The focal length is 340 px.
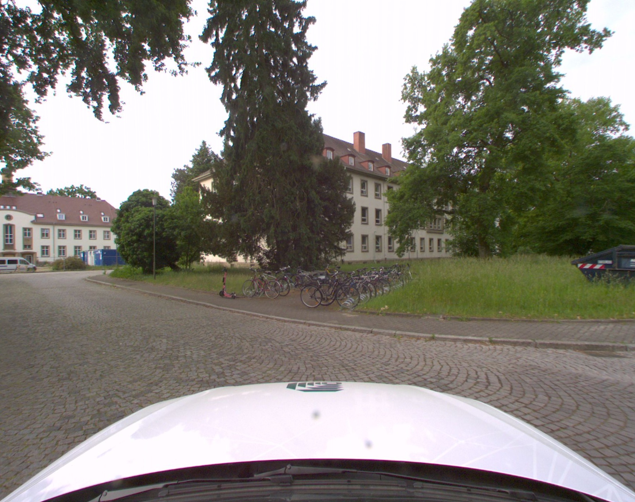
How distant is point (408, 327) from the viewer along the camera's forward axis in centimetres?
746

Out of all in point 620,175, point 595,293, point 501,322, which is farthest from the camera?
point 620,175

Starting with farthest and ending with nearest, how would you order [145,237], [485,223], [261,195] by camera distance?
[485,223] → [145,237] → [261,195]

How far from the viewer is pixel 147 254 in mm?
23375

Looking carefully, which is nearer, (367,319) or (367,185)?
(367,319)

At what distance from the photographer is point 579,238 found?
3659 centimetres

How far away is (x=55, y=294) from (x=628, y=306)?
2177 centimetres

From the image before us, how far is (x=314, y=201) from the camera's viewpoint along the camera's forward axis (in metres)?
19.1

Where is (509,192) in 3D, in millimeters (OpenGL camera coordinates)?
(13872, 4185, -24800)

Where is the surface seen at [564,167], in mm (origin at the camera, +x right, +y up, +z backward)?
(25626, 8605, -35767)

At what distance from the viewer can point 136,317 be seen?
9107 millimetres

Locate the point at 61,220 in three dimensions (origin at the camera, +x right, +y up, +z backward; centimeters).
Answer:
(-5807, 686, -7487)

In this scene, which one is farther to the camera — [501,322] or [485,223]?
[485,223]

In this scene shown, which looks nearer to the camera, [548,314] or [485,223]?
[548,314]

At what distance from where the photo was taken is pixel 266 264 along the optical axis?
2338cm

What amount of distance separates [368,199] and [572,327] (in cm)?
3737

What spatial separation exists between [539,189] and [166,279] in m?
26.0

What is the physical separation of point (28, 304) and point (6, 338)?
710cm

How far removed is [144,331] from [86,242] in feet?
283

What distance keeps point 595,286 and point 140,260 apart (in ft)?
82.6

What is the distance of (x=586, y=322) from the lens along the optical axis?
762 cm

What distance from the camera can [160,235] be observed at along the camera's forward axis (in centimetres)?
2460

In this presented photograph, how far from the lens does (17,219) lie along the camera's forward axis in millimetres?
68879
